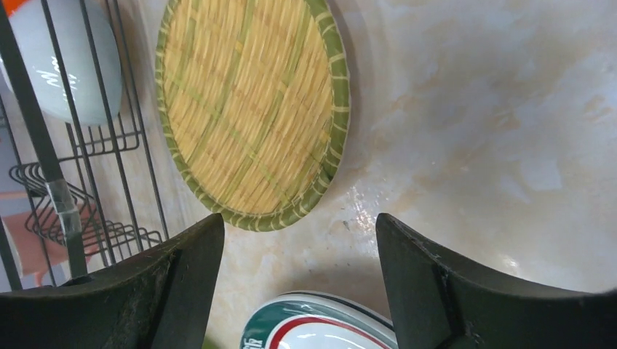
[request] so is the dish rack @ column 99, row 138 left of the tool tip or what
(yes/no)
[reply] Yes
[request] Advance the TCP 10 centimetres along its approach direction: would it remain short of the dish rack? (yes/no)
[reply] Yes
